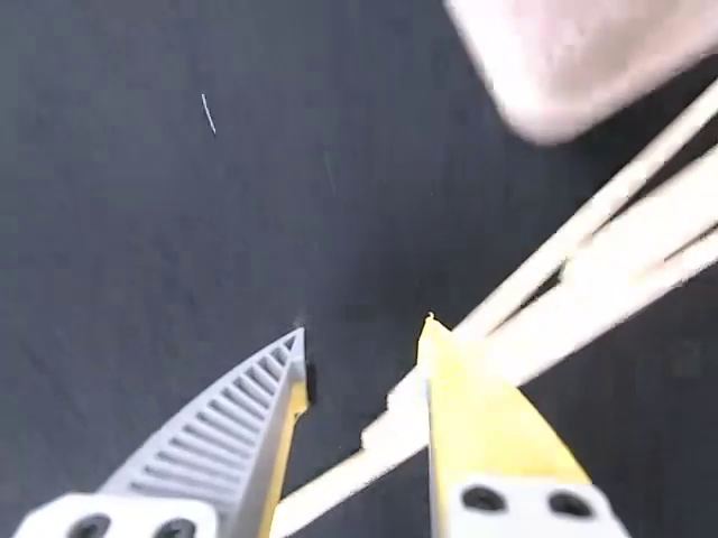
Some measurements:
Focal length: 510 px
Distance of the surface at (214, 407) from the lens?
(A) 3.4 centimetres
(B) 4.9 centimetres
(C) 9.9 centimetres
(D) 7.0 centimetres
C
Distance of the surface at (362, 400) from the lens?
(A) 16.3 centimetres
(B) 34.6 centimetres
A
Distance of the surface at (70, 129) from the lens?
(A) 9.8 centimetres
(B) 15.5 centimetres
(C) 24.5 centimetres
B
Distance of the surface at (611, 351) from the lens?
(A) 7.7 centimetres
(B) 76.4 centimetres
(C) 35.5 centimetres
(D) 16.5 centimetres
D
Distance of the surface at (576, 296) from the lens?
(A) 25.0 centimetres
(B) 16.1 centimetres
B
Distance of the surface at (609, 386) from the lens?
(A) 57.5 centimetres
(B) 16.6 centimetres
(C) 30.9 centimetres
B
